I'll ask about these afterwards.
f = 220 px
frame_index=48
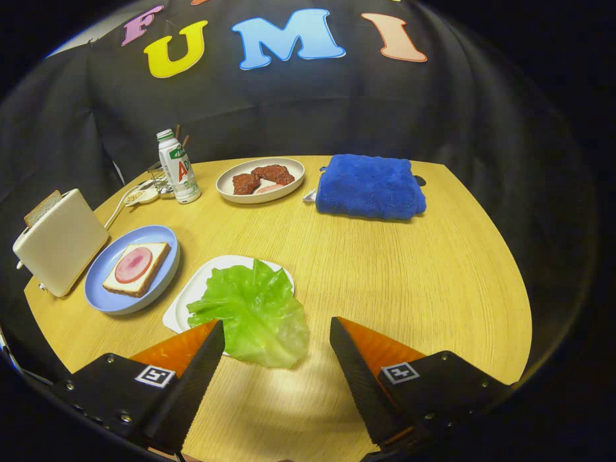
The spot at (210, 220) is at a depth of 397 mm.
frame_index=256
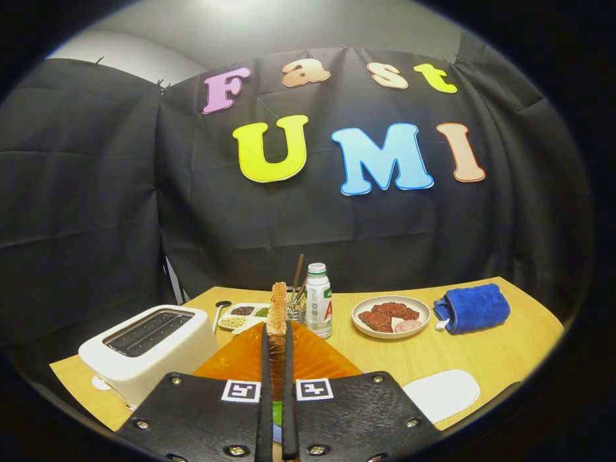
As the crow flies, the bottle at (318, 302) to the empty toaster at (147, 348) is 335 mm.
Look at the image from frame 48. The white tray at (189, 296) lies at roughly 242 mm from the camera.
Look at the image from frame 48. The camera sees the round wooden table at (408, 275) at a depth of 263 mm.
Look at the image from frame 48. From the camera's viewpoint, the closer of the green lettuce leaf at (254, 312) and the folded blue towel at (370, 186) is the green lettuce leaf.
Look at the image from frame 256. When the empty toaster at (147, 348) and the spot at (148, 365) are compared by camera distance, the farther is the empty toaster at (147, 348).
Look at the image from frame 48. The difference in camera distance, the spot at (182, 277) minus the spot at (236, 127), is -387 mm.
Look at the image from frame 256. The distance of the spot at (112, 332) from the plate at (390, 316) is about 583 mm.
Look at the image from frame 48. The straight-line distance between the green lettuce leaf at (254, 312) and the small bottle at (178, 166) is 401 mm.
